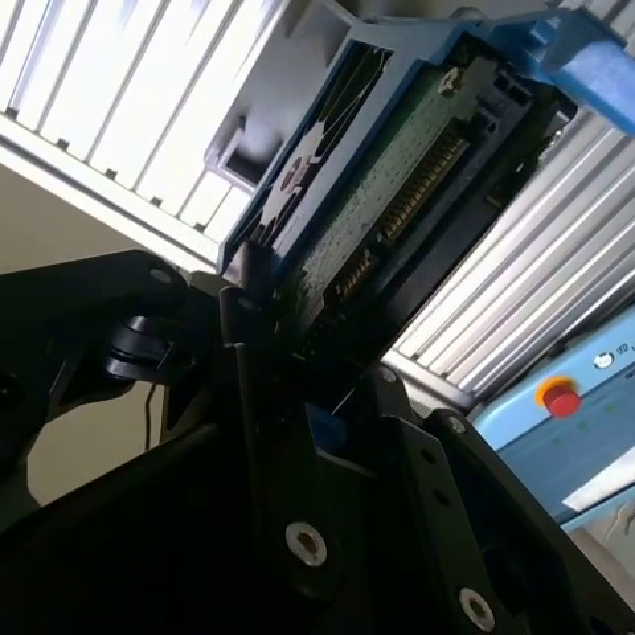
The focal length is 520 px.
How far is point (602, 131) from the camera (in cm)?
39.8
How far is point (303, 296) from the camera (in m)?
0.122
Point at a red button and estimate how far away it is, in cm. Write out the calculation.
Position in the image: (560, 397)
Opposite edges: (554, 385), (570, 416)
Size in the image = sqrt((570 - 554)^2 + (416 - 385)^2) = 35 px
True size: about 3.1 cm
Depth = focal length * true size / size in the image = 520 * 3.1 / 35 = 46.1 cm
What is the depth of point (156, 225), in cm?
42.9
